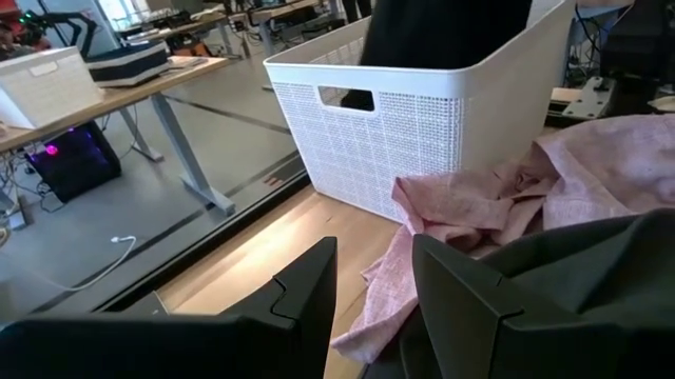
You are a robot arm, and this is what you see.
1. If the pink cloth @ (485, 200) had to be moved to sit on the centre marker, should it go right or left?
left
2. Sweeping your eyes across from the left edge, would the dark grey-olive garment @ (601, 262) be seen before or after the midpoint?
after
